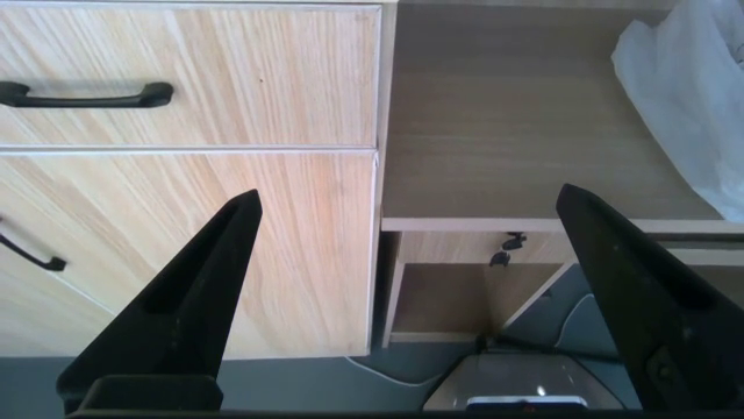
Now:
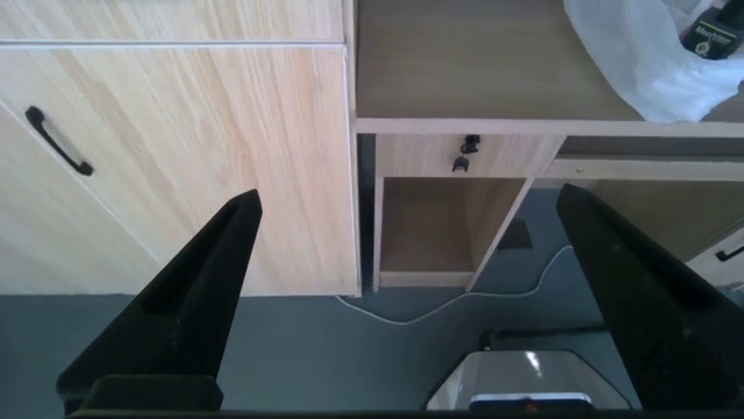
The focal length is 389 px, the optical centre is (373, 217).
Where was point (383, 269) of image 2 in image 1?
[394, 331]
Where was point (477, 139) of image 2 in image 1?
[523, 237]
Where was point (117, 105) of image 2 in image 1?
[92, 206]
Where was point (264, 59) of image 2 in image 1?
[274, 164]
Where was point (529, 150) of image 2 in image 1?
hidden
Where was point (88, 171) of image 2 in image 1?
[60, 266]
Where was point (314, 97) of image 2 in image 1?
[333, 199]
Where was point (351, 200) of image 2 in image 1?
[368, 285]
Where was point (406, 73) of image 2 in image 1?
[437, 153]
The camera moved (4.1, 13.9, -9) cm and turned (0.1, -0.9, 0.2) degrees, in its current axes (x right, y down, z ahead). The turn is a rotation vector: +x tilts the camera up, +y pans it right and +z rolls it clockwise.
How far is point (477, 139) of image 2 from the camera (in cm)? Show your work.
Match in image 1: (523, 237)
Lens distortion: small
Corrected for the turn = (523, 237) rotated by (-0.1, 0.9, -0.2) degrees = (530, 237)
Disparity in y = 237 − 139 = 98 px
Pixels from centre = 237 − 217 = 20 px
Depth = (focal length × move down − pixels from centre × move ahead) ÷ disparity = (389 × 13.9 − 20 × (-9)) ÷ 98 = (5407.1 − (-180)) ÷ 98 = 5587.1 ÷ 98 = 57.0 cm
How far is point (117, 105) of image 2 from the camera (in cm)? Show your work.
Match in image 1: (92, 206)
Lens distortion: small
Corrected for the turn = (92, 206) rotated by (-0.1, 0.9, -0.2) degrees = (101, 208)
Disparity in y = 208 − 105 = 103 px
Pixels from centre = 208 − 217 = -9 px
Depth = (focal length × move down − pixels from centre × move ahead) ÷ disparity = (389 × 13.9 − (-9) × (-9)) ÷ 103 = (5407.1 − 81) ÷ 103 = 5326.1 ÷ 103 = 51.7 cm
